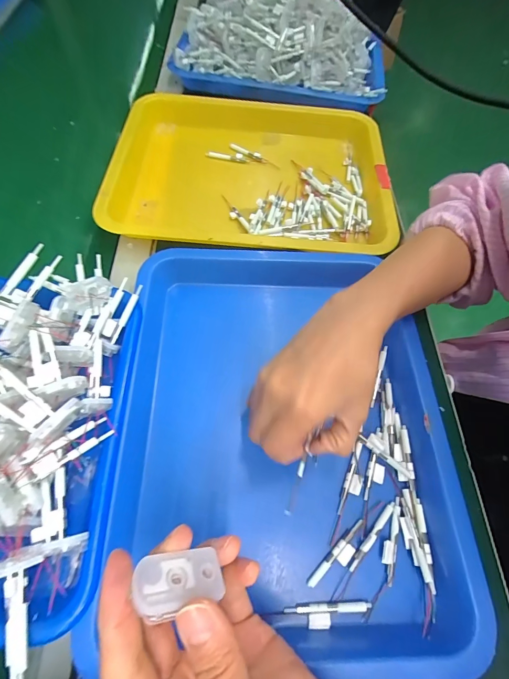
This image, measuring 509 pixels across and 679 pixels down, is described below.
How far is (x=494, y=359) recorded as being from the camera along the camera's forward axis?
273mm

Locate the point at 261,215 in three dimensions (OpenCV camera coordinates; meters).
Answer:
(0.008, -0.145, 0.395)

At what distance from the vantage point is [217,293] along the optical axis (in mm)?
355

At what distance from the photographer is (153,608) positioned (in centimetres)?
12.6

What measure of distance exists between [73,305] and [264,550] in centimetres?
24.1

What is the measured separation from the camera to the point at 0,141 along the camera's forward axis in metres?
0.947

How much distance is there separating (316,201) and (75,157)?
97.8 centimetres

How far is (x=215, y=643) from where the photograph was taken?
0.414 feet

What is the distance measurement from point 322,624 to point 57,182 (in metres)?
1.275

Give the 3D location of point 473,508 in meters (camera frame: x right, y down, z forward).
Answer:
(0.181, 0.140, 0.278)

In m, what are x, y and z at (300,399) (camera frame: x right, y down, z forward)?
(0.028, 0.036, 0.205)

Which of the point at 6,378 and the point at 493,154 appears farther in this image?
the point at 493,154

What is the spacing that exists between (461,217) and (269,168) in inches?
9.96

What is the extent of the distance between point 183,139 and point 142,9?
75.7cm

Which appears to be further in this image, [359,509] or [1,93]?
[1,93]

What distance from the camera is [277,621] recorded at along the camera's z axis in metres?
0.227

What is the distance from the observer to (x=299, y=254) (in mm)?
348

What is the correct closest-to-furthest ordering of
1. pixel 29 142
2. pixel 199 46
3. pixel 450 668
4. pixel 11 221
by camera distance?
pixel 450 668, pixel 199 46, pixel 29 142, pixel 11 221

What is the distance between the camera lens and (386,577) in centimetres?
24.2

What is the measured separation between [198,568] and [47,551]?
0.391ft

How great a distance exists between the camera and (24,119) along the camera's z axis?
934 mm

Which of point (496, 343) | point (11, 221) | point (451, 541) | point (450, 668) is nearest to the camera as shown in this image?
point (450, 668)

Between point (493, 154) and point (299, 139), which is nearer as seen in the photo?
point (299, 139)
